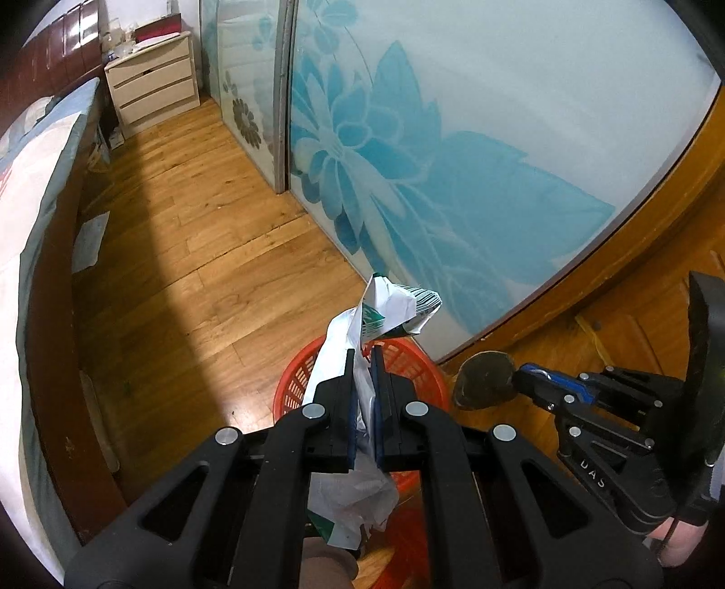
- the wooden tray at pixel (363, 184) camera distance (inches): not in view
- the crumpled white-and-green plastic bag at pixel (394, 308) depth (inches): 5
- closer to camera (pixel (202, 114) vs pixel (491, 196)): pixel (491, 196)
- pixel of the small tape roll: not in the image
